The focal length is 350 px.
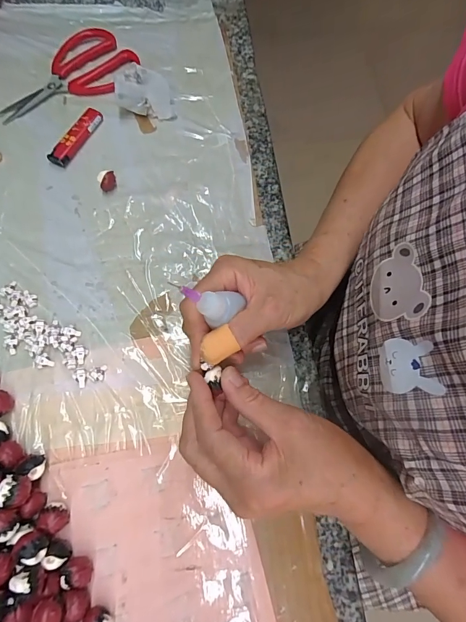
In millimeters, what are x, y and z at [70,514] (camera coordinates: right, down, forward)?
(-121, 152, 263)

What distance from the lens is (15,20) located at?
454mm

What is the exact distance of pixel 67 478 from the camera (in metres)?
0.272

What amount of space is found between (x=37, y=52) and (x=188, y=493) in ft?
1.729

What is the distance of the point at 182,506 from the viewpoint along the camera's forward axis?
0.878 feet

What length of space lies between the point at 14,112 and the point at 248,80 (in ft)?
0.901

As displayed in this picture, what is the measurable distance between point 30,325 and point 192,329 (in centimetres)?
16.0

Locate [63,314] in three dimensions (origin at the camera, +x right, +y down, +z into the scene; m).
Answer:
(-0.151, 0.003, 0.314)

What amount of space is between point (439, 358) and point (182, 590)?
0.234 m

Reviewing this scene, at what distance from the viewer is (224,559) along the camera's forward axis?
10.11 inches

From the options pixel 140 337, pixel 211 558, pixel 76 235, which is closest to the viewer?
pixel 211 558

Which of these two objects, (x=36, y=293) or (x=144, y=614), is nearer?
(x=144, y=614)

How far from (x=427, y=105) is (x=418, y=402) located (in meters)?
0.274

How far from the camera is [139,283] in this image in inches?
12.99

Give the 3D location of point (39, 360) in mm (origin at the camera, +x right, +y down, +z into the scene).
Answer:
(-162, 42, 295)

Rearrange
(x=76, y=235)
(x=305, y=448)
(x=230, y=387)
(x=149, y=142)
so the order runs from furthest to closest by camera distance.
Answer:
1. (x=149, y=142)
2. (x=76, y=235)
3. (x=230, y=387)
4. (x=305, y=448)

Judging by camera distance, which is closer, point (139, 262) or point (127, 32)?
point (139, 262)

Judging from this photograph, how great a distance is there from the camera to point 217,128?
39.5 cm

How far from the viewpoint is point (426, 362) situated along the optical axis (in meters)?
0.197

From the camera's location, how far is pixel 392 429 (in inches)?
8.22

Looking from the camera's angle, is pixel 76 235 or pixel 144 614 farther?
pixel 76 235

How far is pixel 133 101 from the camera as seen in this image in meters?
0.376
